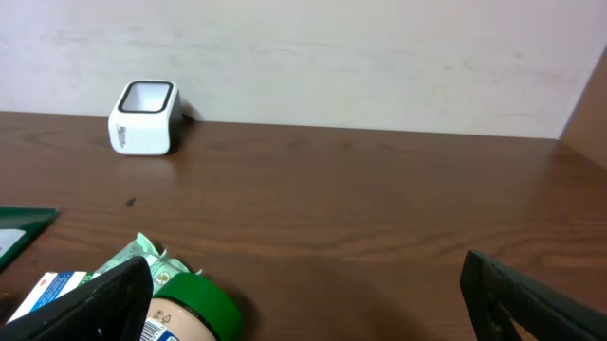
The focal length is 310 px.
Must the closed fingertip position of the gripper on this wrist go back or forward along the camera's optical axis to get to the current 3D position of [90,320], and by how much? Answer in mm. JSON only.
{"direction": "back", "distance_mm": 26}

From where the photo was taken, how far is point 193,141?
53.9 centimetres

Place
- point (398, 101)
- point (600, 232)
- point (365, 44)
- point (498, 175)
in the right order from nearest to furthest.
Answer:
point (600, 232), point (498, 175), point (365, 44), point (398, 101)

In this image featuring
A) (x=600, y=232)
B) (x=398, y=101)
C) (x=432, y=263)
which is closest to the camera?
(x=432, y=263)

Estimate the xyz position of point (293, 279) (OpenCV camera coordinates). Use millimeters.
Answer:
(-7, 108, 298)

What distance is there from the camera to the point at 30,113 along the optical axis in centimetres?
60.4

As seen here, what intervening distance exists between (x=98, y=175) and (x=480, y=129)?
690mm

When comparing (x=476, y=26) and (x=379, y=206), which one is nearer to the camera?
(x=379, y=206)

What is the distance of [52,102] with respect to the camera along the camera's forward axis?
0.601 meters

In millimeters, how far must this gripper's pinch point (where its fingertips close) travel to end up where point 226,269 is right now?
231

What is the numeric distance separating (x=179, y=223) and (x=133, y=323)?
0.943ft

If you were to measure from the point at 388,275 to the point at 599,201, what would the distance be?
38.1cm

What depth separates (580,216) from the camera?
0.413 m

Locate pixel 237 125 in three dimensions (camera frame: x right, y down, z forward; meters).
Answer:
(-0.124, -0.086, 0.607)

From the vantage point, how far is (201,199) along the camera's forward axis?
39.8 centimetres

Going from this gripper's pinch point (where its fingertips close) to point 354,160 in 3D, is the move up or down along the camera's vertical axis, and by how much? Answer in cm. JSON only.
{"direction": "up", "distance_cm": 4.9}

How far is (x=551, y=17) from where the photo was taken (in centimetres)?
52.2

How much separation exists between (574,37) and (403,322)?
60.3 cm

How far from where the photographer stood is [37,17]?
0.526 m

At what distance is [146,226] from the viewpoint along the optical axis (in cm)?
34.9

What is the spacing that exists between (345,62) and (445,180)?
0.270m

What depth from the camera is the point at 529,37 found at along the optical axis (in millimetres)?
538

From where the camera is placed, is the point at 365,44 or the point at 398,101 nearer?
the point at 365,44

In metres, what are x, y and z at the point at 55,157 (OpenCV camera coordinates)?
(-0.374, -0.018, 0.465)

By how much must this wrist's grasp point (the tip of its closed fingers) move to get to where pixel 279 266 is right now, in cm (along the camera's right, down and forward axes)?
(-2.1, 6.4, 21.6)

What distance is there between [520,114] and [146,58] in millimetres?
729

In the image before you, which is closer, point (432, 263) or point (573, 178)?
point (432, 263)
